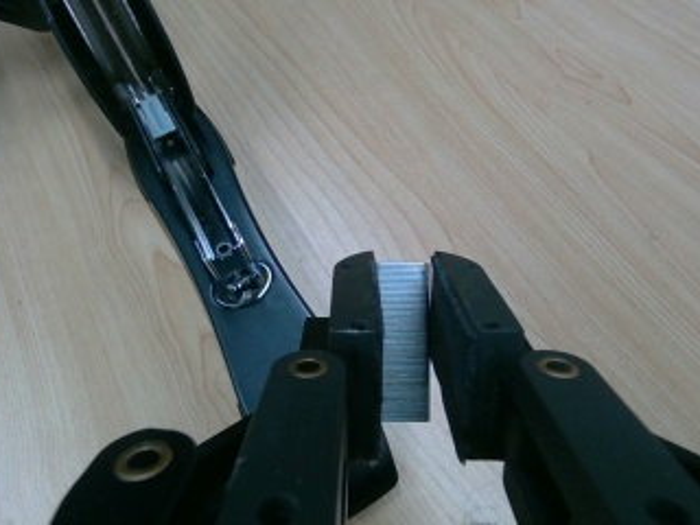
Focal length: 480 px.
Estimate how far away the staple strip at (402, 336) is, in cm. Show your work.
Actual size: about 3.3 cm
Opposite edges: (402, 263), (402, 421)
Size in pixels = 421 - 263 = 158 px
Distance from the camera = focal length * actual size / size in pixels = 480 * 3.3 / 158 = 10.0 cm
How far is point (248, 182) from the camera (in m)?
0.27
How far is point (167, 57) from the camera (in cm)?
24.2
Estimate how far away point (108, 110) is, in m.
0.24
